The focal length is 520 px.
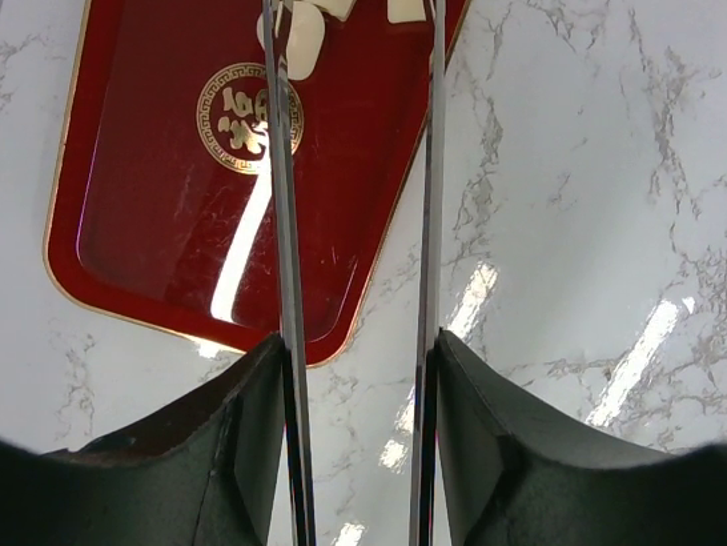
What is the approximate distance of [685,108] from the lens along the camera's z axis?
27.7 cm

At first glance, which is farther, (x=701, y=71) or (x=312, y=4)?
(x=701, y=71)

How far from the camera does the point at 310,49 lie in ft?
0.821

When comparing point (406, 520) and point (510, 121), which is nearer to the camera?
point (510, 121)

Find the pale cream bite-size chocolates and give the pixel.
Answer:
(306, 40)

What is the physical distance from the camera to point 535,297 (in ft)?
0.994

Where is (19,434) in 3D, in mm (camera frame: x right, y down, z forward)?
(-214, 100, 320)

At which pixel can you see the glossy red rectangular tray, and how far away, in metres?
[131,225], 0.284 metres

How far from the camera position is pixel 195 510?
6.7cm

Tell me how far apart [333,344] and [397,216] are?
7.9 cm

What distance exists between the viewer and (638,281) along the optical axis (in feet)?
0.991

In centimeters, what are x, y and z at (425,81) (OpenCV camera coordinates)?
(3.1, -9.7, 26.6)

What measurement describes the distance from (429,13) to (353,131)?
6.7 cm

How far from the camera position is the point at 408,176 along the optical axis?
283 mm

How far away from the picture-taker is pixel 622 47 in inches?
10.56

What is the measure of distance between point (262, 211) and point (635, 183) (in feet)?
0.675

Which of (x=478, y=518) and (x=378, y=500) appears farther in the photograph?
(x=378, y=500)

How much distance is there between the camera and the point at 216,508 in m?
0.076

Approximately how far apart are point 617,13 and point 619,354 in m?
0.190
